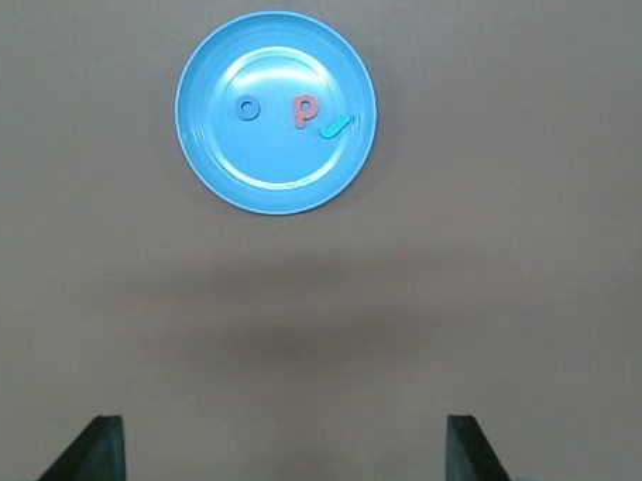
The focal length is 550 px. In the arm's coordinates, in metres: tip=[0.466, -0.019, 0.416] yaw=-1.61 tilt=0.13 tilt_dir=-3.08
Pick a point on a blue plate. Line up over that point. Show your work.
Blue plate: pixel (275, 93)
Spot straight below the gripper: (306, 196)
Error right in the picture ≈ -0.028 m
Error up in the picture ≈ 0.104 m
Picture right, in the arm's axes = (cos(yaw), sin(yaw)) = (cos(-1.61), sin(-1.61)) = (-0.039, -0.999)
Picture up, in the arm's axes = (-sin(yaw), cos(yaw)) = (0.999, -0.039)
Move = error right · picture right + error up · picture up = -0.028 · (-0.039, -0.999) + 0.104 · (0.999, -0.039) = (0.105, 0.024) m
Target = tip + move = (0.466, -0.019) + (0.105, 0.024) = (0.571, 0.005) m
Length of the move = √(0.105² + 0.024²) = 0.108 m
Lined up before moving (within 0.02 m)? 0.108 ≥ 0.02, so no
